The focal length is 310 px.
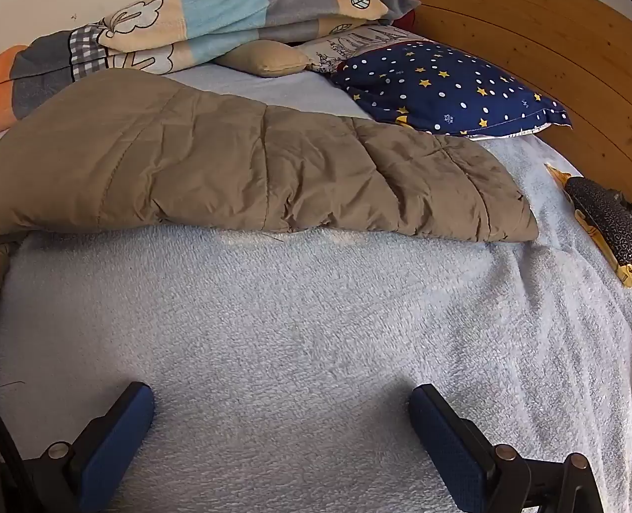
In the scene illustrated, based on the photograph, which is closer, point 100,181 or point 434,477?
point 434,477

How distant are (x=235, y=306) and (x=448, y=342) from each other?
0.101 meters

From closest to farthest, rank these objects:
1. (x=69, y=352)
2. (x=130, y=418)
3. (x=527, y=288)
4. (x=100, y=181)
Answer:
1. (x=130, y=418)
2. (x=69, y=352)
3. (x=100, y=181)
4. (x=527, y=288)

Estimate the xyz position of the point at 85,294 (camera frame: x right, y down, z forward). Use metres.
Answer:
(-0.110, 0.015, 0.117)

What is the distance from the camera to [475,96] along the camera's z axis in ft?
1.082

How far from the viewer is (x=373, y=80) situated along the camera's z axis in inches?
15.03

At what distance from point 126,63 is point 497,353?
23.21 inches

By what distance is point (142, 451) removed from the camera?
7.7 centimetres

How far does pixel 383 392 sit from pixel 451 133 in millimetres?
332

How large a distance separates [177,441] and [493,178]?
275 mm

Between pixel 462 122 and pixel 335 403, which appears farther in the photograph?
pixel 462 122

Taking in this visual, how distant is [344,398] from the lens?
0.107m

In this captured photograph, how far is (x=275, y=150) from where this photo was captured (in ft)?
0.595

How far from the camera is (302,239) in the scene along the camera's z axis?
16.5cm

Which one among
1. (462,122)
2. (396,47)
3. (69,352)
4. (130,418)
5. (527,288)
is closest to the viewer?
(130,418)

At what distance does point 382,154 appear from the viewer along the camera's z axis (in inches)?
8.45

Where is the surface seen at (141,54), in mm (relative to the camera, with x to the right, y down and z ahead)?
(-265, -344, 359)

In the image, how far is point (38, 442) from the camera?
0.063m

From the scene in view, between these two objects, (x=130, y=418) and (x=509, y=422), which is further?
(x=509, y=422)

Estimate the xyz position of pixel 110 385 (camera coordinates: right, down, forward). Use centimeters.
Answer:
(-7.9, 4.8, 9.1)

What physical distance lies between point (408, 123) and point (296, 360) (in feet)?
1.031

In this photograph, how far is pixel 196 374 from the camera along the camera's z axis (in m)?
0.103

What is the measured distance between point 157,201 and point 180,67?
456mm
